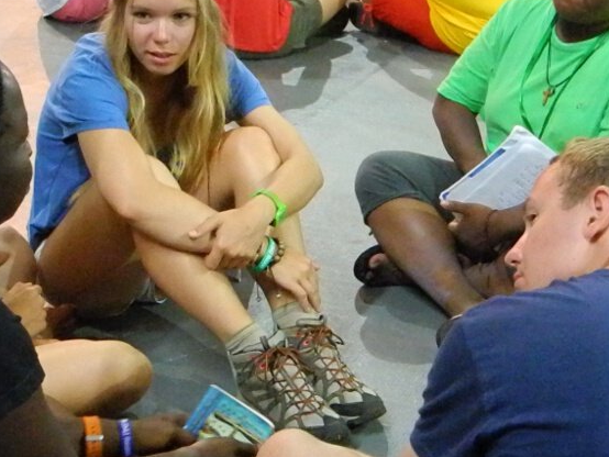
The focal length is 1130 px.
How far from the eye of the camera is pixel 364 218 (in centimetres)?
288

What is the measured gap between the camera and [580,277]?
1312 mm

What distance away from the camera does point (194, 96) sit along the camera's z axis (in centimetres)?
252

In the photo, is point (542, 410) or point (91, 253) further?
point (91, 253)

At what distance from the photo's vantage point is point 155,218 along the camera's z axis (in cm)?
230

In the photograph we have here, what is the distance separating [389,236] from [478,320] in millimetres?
1524

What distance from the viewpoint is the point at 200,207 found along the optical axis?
7.71 ft

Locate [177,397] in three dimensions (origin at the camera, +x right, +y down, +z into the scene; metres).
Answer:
(-0.27, 0.36, 2.41)

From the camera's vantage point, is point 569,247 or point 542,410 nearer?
point 542,410

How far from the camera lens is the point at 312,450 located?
5.73 ft

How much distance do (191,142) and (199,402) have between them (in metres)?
0.58

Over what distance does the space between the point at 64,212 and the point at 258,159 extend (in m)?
0.45

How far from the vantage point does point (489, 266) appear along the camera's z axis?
2.71 metres

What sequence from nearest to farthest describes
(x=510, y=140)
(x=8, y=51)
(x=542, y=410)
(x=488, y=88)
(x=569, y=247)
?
1. (x=542, y=410)
2. (x=569, y=247)
3. (x=510, y=140)
4. (x=488, y=88)
5. (x=8, y=51)

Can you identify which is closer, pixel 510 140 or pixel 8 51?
pixel 510 140

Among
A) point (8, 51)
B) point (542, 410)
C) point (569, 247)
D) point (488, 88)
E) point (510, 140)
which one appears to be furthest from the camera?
point (8, 51)

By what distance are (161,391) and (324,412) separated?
0.39m

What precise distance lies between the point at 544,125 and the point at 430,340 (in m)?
0.58

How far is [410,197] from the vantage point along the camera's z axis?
111 inches

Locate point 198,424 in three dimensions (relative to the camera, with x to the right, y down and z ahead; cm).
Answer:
(-19, 36, 206)

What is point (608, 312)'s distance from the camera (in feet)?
3.97

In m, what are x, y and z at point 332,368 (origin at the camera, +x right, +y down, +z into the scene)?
(0.06, 0.29, 2.32)

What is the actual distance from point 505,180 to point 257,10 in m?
2.11
